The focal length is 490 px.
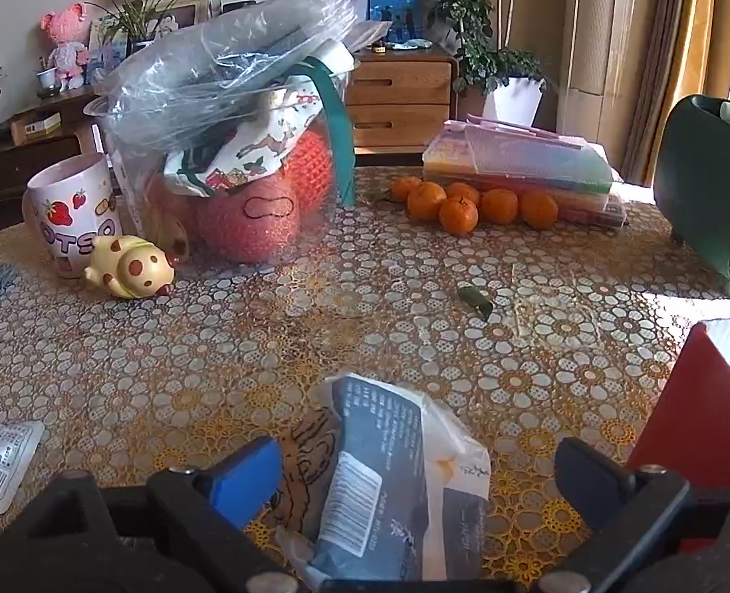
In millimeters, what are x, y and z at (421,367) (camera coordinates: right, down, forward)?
(34, 43, 297)

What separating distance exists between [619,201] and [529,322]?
23.0 cm

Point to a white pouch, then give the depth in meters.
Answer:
[394, 484], 0.162 meters

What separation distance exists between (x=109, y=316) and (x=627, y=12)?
161.6 centimetres

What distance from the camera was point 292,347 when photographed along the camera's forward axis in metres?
0.317

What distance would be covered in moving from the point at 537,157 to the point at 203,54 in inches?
12.60

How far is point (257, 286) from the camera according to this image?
37.9 centimetres

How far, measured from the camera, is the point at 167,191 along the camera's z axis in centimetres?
36.1

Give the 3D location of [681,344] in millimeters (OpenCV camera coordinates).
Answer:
(223, 31, 299)

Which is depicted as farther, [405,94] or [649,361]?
[405,94]

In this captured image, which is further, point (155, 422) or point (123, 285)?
point (123, 285)

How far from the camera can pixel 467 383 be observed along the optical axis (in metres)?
0.283

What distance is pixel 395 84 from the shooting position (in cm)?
149.7

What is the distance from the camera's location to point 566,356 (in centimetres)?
29.6

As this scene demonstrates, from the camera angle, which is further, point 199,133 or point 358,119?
point 358,119

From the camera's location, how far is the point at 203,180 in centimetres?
35.0

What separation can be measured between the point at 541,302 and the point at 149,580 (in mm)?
335

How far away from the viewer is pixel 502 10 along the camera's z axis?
148.1 cm
